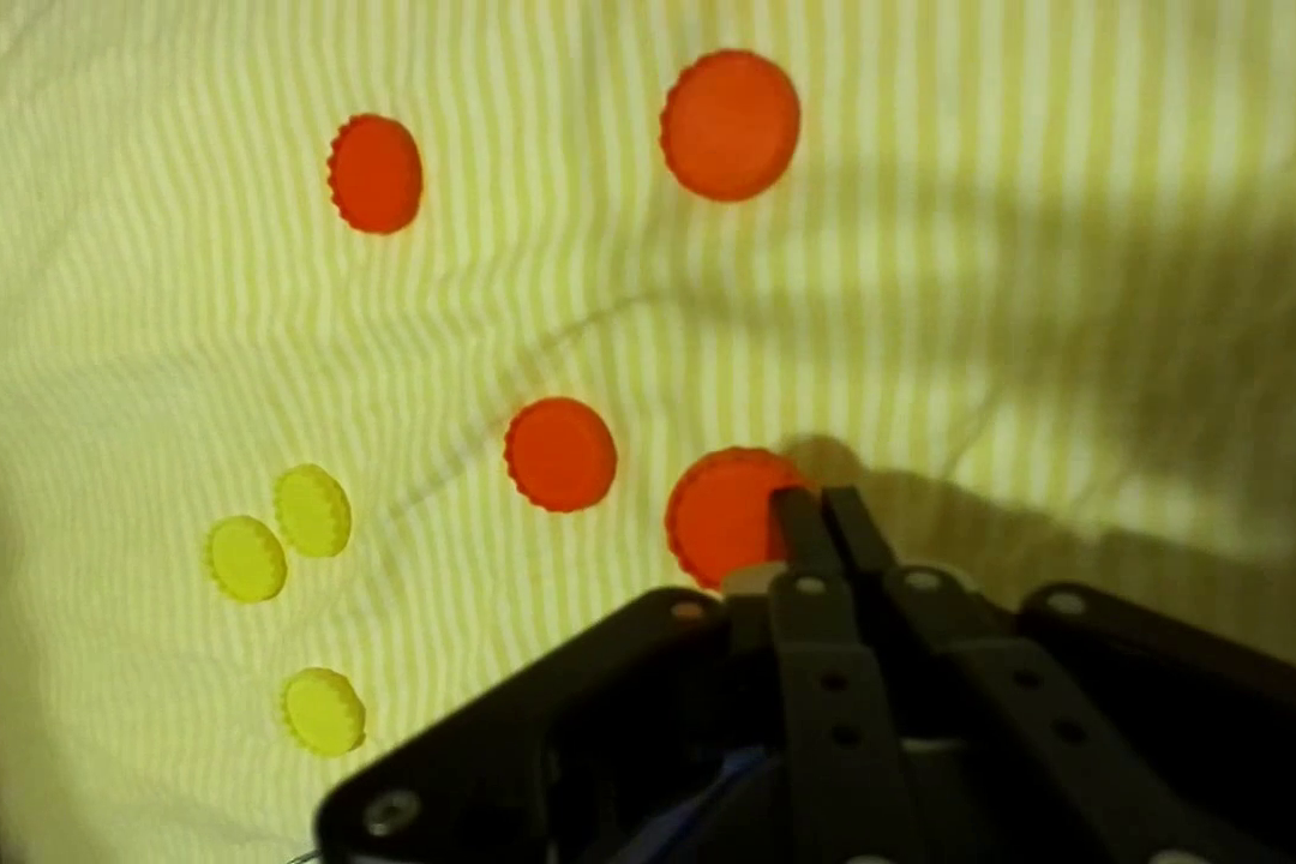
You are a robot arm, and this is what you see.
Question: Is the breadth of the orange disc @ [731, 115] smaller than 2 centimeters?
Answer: No.

